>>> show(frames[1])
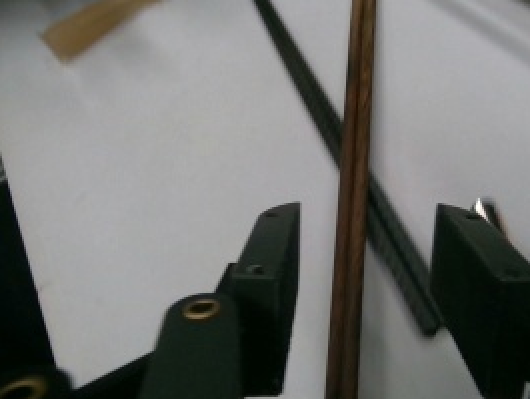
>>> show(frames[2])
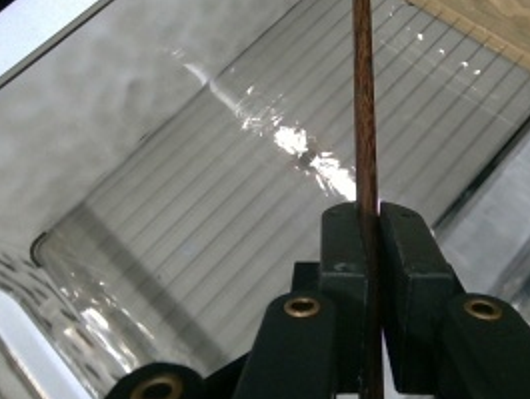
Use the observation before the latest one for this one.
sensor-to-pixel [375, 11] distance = 23 centimetres
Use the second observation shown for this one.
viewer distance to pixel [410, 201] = 20 centimetres
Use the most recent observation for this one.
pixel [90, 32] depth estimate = 18 centimetres
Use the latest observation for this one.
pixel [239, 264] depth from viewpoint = 20 centimetres
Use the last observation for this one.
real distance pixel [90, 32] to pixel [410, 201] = 15 centimetres
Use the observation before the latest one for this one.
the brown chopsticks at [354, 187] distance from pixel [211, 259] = 7 centimetres
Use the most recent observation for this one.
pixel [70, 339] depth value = 19 centimetres
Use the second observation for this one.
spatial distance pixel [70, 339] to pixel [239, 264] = 7 centimetres
